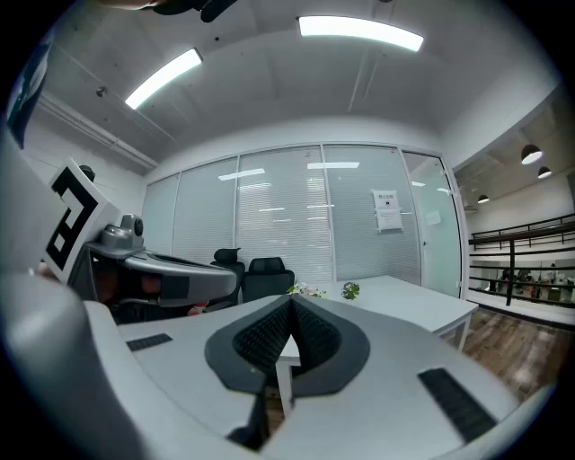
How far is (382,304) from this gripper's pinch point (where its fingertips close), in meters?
0.876

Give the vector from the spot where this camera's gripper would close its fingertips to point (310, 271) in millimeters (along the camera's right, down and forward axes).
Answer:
(218, 399, 1266)

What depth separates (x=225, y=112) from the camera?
1.891m

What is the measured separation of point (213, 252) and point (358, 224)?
1.727 meters

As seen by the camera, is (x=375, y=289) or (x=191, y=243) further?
(x=191, y=243)

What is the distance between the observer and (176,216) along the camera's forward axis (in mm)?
1679

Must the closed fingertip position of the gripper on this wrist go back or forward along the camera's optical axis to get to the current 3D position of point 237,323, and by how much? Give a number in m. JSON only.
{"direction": "back", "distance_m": 0.046}

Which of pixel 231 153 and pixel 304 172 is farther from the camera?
pixel 231 153

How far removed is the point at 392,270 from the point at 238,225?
1.823 meters

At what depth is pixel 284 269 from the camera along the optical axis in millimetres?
1308

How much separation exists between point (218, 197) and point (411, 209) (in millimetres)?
2439

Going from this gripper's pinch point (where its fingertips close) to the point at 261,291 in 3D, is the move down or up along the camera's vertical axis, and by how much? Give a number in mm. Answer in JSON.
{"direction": "down", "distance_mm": 535}

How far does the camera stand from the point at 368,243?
134.6 cm

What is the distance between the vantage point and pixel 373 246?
1335 millimetres

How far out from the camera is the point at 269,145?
5.392ft

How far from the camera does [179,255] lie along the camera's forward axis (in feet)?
5.167

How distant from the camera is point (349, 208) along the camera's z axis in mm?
1426

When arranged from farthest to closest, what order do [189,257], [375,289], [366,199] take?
[189,257] > [366,199] > [375,289]

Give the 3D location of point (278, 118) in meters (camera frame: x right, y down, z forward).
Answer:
(-0.168, -1.661, 1.715)

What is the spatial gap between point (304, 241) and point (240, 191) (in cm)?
98.3

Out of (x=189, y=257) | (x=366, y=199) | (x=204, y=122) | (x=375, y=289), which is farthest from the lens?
(x=204, y=122)

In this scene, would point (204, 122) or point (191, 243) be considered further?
point (204, 122)

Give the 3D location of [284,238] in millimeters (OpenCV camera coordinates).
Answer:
(-62, 109, 1455)

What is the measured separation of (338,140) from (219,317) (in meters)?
2.020

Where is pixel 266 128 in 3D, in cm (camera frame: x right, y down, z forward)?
(-34.5, -144.6, 170.3)

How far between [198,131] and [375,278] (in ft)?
11.480

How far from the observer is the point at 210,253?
1.524m
